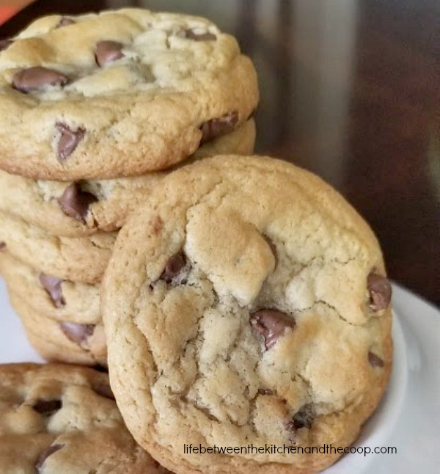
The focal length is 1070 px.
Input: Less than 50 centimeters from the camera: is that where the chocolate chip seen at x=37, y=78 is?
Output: yes
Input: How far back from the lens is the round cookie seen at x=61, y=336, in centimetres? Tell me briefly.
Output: 32.0 centimeters.
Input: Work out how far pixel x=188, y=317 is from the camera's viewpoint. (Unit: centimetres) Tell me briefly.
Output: 27.7 centimeters or so.
